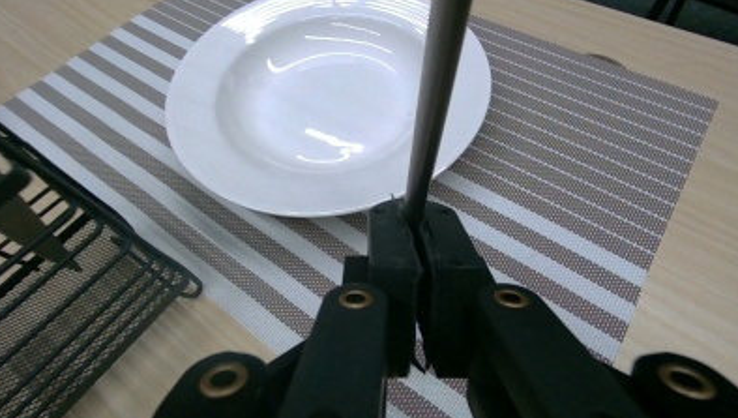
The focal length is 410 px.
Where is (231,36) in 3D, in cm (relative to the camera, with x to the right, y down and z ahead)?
(-10.2, -12.7, 29.9)

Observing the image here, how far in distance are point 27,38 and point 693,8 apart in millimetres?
1650

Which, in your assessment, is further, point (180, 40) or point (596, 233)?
point (180, 40)

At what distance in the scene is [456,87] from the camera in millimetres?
259

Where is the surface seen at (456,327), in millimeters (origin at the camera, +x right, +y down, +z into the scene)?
(16, 22, 75)

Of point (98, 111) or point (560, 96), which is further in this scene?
point (98, 111)

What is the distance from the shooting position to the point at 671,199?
24.2cm

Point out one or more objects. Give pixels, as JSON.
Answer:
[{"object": "fork handle", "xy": [439, 94]}]

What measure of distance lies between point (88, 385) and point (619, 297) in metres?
0.267

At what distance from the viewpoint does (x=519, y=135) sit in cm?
27.4

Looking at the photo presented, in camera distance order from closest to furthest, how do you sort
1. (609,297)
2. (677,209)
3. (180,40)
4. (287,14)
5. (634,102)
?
(609,297) → (677,209) → (634,102) → (287,14) → (180,40)

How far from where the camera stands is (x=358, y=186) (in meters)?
0.228

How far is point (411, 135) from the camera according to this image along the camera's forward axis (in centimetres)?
25.4

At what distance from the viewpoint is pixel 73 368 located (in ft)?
0.707

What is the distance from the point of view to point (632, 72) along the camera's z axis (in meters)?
0.297

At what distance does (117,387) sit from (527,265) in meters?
0.229

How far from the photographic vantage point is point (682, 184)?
24.7cm

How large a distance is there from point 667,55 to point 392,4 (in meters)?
0.213
